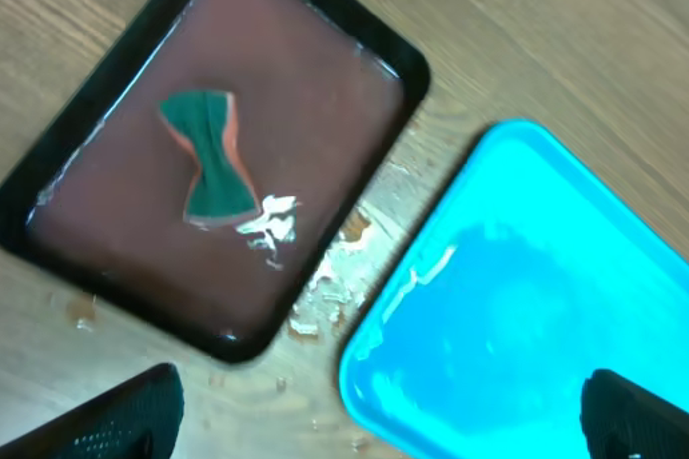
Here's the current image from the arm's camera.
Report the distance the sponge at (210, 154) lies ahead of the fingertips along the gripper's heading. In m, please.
0.220 m from the fingertips.
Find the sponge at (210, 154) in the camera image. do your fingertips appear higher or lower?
The fingertips are lower in the camera image.
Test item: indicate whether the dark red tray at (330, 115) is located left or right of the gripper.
Left, I think.
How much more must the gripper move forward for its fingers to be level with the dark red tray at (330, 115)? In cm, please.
Close to 28.3 cm.
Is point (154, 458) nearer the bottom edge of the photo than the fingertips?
Yes.
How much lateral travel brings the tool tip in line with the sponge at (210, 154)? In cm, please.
Just about 11.8 cm to the left.
